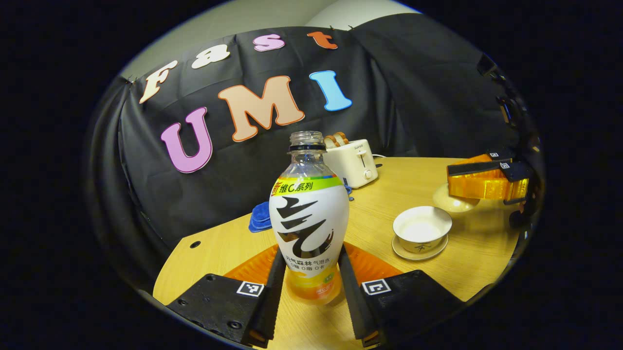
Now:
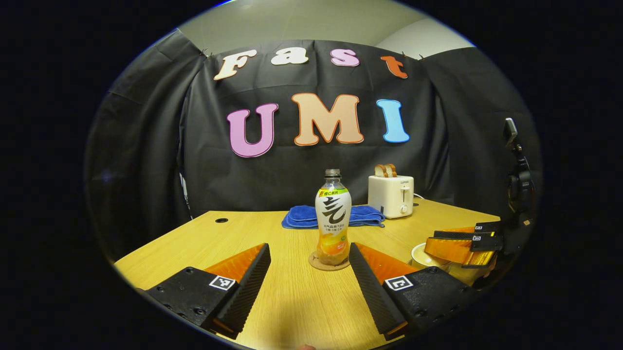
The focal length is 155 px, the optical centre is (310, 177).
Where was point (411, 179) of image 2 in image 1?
[364, 141]
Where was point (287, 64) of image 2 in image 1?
[208, 64]
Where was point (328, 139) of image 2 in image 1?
[267, 126]
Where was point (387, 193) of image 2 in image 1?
[345, 162]
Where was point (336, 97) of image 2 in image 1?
[265, 82]
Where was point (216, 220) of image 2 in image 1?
[191, 246]
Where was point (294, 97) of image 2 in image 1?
[220, 94]
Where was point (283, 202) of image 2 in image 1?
[246, 204]
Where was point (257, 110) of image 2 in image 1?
[186, 119]
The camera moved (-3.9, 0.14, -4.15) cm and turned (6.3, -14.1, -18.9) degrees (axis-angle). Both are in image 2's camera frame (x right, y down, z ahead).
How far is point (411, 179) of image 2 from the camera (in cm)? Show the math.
In image 1: (364, 141)
Lens distortion: too large to triangulate
Estimated depth ≈ 46.9 cm
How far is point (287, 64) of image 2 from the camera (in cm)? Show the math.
In image 1: (208, 64)
Lens distortion: too large to triangulate
Estimated depth ≈ 69.1 cm
